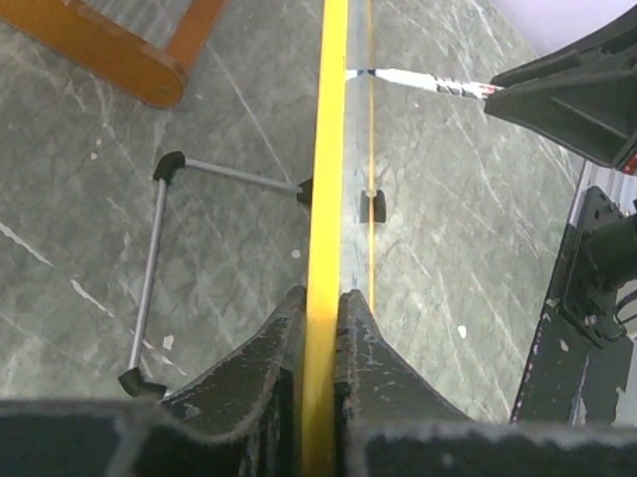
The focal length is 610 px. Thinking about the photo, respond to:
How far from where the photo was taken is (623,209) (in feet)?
2.25

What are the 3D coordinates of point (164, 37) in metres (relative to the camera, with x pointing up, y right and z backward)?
(0.141, -0.107, -0.426)

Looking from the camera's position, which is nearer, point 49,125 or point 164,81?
point 49,125

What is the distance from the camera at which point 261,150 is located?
43.6 centimetres

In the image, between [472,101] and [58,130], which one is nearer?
[58,130]

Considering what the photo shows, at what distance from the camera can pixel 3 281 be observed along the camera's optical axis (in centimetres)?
31.4

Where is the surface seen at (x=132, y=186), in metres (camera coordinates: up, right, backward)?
(0.031, -0.112, -0.371)

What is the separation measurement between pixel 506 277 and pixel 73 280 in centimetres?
36.7

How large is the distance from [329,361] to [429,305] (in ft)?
1.26

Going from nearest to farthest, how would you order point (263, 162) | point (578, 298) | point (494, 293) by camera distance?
point (263, 162), point (494, 293), point (578, 298)

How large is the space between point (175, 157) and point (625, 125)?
26.7cm

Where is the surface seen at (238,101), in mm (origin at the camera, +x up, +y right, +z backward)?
(100, -57, -443)

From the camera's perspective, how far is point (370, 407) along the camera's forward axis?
0.08 meters

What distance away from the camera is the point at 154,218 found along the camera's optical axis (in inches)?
14.52

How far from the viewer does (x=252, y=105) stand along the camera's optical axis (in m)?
0.45

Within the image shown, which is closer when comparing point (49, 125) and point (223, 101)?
point (49, 125)

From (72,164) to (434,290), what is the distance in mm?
282

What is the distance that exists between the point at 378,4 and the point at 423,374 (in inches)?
14.18

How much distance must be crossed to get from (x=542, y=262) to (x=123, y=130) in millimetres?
404

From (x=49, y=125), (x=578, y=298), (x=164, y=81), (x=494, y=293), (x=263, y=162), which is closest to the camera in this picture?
(x=49, y=125)

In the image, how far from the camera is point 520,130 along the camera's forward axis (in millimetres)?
645

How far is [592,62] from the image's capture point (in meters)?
0.32

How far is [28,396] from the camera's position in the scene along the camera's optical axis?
30.2 centimetres
